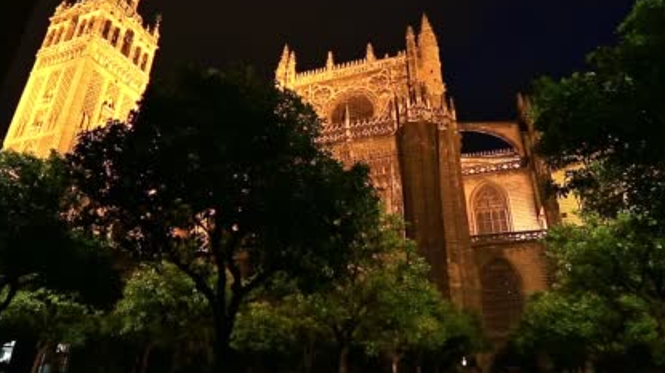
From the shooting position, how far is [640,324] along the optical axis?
1754 cm

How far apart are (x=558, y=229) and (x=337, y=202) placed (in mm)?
11368

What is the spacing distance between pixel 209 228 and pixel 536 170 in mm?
37205

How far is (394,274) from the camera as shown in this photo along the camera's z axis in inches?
757

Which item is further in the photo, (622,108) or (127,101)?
(127,101)

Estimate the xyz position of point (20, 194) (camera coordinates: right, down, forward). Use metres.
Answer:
(-8.80, 0.22, 13.16)

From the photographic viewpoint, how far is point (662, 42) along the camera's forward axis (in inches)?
357

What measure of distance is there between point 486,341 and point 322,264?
23.5 m

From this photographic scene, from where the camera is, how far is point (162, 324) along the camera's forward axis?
58.3ft

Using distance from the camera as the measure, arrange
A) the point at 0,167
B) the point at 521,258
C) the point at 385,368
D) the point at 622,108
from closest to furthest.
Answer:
the point at 622,108
the point at 0,167
the point at 385,368
the point at 521,258

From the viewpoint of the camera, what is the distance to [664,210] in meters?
10.9

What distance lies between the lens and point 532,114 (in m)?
11.1

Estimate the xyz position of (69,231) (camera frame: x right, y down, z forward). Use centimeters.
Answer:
(-775, 131, 1392)

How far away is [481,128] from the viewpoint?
160 ft

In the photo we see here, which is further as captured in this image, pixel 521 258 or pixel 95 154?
pixel 521 258

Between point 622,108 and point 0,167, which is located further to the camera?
point 0,167

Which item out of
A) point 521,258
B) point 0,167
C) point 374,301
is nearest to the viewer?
point 0,167

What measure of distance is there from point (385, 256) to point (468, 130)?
3053 centimetres

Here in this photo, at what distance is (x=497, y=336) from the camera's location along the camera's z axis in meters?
35.8

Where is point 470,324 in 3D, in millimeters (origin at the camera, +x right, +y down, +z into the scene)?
(8441, 8416, 30361)

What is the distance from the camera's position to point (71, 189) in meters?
14.6

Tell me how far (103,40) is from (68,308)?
44.8m

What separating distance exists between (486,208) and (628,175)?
35860 mm
